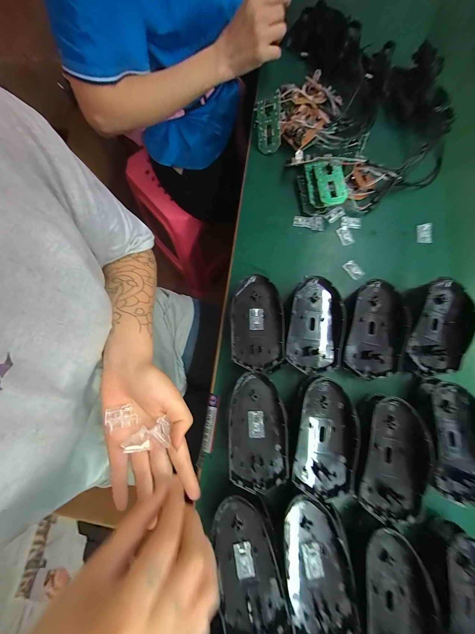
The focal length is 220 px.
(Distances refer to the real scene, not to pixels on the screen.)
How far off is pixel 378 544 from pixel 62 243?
403mm

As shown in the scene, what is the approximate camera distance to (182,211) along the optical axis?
661mm

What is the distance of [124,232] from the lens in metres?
0.30

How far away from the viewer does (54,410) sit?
20.5cm

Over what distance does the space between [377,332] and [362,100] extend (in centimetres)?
36.4

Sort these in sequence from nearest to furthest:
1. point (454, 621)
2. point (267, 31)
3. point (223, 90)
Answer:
point (454, 621), point (267, 31), point (223, 90)

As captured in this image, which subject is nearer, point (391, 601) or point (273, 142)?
point (391, 601)

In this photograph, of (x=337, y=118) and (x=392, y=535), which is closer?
(x=392, y=535)

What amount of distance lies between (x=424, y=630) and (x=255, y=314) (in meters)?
0.33

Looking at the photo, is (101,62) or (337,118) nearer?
(101,62)

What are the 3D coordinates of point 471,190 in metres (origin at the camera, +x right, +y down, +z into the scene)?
(0.397, -0.214, 0.378)

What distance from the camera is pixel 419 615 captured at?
8.07 inches

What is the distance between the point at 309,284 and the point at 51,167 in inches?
10.73

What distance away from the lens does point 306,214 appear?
0.32 meters

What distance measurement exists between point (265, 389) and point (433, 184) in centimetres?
41.0

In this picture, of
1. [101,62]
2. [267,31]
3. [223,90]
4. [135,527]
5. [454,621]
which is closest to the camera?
[135,527]

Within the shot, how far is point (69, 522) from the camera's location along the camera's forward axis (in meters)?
0.65

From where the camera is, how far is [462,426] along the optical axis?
240 millimetres

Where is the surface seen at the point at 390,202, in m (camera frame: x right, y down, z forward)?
(0.227, -0.170, 0.331)

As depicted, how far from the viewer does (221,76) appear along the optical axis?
0.37 metres

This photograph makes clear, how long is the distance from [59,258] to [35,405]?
0.413ft

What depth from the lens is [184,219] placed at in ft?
2.19

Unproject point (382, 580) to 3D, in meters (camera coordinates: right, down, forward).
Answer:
(0.137, 0.248, 0.210)
